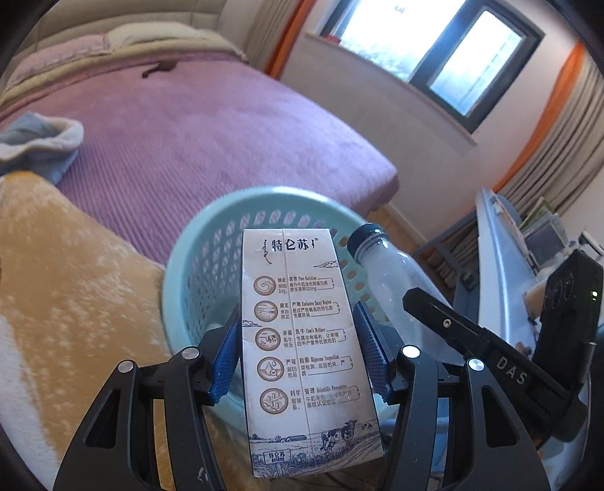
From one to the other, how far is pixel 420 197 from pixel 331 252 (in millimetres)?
1687

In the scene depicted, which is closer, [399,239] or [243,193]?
[243,193]

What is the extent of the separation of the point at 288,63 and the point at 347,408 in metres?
2.327

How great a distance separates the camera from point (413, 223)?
1.659m

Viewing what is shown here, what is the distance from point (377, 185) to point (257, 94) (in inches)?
26.55

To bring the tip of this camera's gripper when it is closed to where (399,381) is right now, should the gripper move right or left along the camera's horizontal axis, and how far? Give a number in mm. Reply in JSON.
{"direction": "right", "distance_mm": 33}

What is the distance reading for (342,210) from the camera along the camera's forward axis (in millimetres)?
283

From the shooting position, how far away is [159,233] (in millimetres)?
337

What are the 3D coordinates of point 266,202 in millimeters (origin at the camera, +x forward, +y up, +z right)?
(245, 50, -39)

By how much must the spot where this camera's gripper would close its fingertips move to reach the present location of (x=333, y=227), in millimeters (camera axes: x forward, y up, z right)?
(166, 63, 40)

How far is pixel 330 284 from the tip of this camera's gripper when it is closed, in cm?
2.3

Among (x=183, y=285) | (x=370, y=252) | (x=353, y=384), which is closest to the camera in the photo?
(x=353, y=384)

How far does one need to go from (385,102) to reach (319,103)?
56.2 cm

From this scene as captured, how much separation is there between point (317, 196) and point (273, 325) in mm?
198

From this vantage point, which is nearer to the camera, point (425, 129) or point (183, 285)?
point (183, 285)

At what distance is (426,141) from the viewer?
132.1 cm

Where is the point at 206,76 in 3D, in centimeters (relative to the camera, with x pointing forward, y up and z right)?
(83.4, 85.4, -47.4)

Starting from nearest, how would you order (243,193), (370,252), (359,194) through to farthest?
(370,252) → (243,193) → (359,194)

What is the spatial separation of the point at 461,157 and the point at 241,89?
54.96 inches

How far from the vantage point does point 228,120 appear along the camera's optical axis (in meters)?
0.626

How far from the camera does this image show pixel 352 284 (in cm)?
31.7

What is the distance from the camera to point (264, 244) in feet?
0.439

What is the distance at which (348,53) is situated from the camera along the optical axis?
1.289 metres

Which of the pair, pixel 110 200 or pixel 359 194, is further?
pixel 359 194

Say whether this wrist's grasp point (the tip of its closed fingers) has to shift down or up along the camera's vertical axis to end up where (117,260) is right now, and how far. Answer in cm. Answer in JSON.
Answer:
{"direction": "up", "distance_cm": 2.7}

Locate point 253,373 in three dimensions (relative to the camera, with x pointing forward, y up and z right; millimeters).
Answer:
(86, -52, -21)

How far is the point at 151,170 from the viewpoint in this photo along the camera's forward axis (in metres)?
0.396
